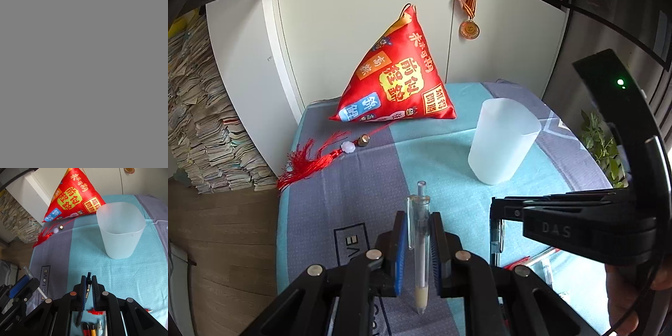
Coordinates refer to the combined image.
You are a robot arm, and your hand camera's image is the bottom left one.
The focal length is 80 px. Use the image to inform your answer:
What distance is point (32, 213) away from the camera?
1.873 ft

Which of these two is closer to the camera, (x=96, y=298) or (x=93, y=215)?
(x=96, y=298)

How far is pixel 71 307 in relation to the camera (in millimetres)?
65

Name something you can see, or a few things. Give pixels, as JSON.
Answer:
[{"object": "frosted plastic cup", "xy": [120, 230]}, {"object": "dark blue pen", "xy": [88, 289]}]

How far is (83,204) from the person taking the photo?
0.198 meters

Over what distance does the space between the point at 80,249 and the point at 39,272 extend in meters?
0.154

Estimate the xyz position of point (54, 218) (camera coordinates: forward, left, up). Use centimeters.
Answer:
(22.9, 9.4, 10.5)

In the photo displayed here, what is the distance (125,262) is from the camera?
0.512 ft

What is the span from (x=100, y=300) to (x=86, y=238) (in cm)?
17.1

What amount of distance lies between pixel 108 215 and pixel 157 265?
0.154m

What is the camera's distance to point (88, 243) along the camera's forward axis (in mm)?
208

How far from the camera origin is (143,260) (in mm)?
143

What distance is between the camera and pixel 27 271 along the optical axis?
0.110m

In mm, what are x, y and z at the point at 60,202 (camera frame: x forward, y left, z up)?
(186, 65, 135)

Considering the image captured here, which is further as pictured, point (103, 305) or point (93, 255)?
point (93, 255)

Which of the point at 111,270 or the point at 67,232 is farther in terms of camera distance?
the point at 67,232

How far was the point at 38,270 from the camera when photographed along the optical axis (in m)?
0.231

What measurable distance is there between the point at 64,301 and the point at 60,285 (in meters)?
0.135
